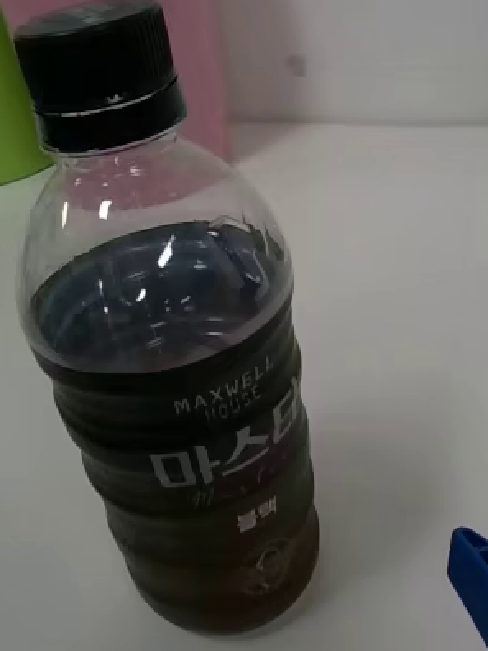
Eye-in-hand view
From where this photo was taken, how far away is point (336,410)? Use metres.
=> 0.289
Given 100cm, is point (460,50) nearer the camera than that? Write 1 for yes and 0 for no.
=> 1
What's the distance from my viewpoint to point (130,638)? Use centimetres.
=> 21.1
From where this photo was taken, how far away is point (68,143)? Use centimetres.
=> 12.8
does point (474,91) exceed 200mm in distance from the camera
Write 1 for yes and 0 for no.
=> 1
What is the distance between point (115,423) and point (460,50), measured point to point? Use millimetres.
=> 464
